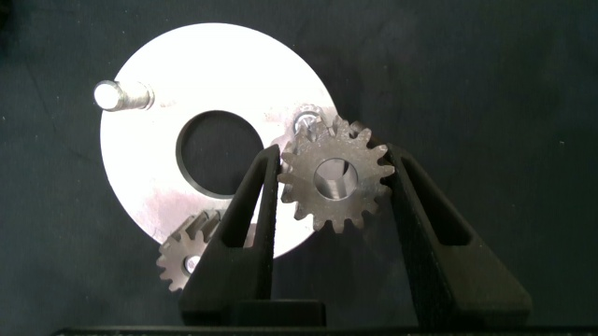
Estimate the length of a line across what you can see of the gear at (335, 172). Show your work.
Actual size ≈ 3.9 cm
Edge pixels: (301, 219), (368, 129)
Size in pixels = √((368 - 301)² + (219 - 129)²) = 112 px
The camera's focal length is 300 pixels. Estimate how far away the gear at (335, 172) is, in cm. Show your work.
Distance from the camera = focal length · actual size / size in pixels = 300 · 3.9 / 112 = 10.4 cm
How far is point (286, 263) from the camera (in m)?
0.192
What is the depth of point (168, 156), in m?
0.171
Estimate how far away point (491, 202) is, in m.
0.174
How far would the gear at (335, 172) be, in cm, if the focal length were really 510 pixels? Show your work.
Distance from the camera = focal length · actual size / size in pixels = 510 · 3.9 / 112 = 17.8 cm
